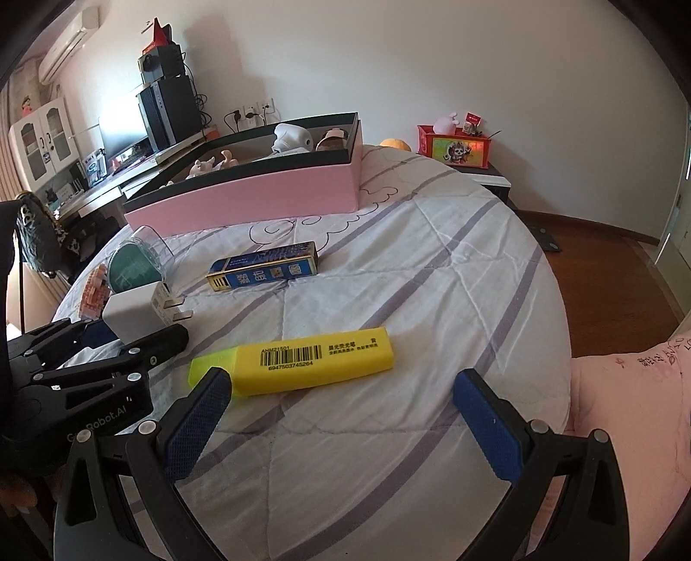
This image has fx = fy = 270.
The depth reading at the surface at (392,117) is 111 cm.
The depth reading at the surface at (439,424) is 10 cm.
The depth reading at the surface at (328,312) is 15 cm.
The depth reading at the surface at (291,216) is 23 cm.
